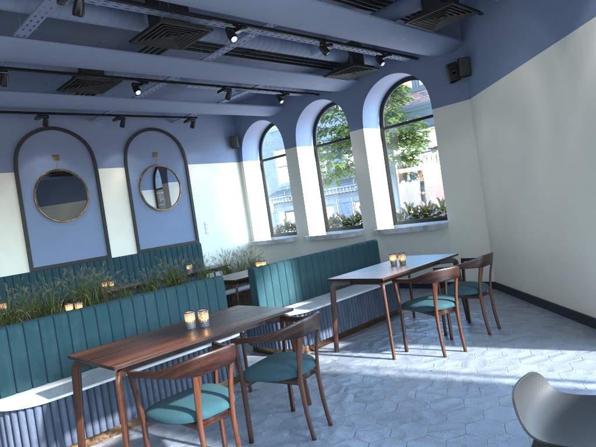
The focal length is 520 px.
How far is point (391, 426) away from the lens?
3.38m

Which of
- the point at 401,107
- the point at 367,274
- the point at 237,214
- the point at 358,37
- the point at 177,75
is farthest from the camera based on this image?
the point at 237,214

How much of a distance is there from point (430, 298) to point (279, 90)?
484 centimetres

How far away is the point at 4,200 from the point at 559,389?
24.9 feet

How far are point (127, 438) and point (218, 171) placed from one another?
792cm

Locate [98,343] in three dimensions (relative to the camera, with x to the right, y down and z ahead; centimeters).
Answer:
(-164, 99, 423)

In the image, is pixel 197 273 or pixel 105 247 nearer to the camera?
pixel 197 273

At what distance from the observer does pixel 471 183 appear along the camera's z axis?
24.1 ft

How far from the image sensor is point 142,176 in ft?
30.4

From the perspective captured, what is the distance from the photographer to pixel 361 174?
8.69 meters

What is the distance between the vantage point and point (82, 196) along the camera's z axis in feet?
27.9

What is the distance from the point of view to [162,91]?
9068mm

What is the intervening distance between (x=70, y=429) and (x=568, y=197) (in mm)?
4731

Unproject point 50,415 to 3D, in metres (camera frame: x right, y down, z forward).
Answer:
(-1.71, 1.32, 3.56)

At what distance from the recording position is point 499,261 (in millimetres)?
6990

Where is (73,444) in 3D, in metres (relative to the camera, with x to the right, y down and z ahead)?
(-1.60, 1.58, 3.68)

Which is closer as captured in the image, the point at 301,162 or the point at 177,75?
the point at 177,75

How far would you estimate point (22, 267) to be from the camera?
25.6ft

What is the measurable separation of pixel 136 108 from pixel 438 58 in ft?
15.0

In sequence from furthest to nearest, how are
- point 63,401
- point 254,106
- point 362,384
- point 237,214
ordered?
point 237,214 > point 254,106 > point 362,384 > point 63,401

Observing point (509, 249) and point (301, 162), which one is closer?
point (509, 249)

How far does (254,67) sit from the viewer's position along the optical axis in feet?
22.7

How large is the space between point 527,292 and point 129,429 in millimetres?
4706
